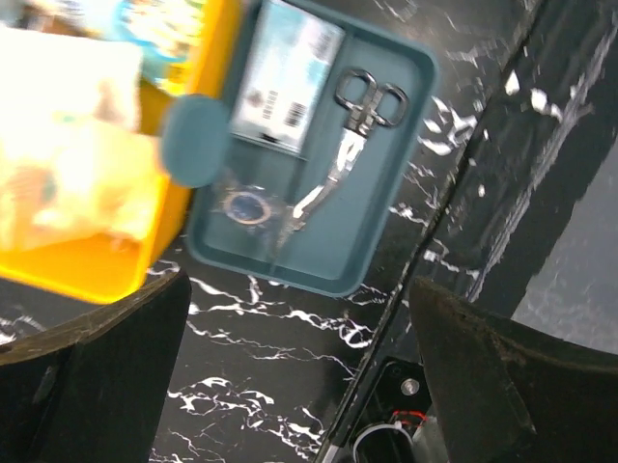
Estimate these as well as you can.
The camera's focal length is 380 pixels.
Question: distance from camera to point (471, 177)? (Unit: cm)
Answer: 34.4

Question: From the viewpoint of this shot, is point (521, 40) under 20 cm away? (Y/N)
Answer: N

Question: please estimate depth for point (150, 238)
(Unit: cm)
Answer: 21.4

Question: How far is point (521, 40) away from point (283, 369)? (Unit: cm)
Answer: 37.2

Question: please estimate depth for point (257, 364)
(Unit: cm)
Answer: 38.5

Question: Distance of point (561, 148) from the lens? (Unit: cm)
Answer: 34.0

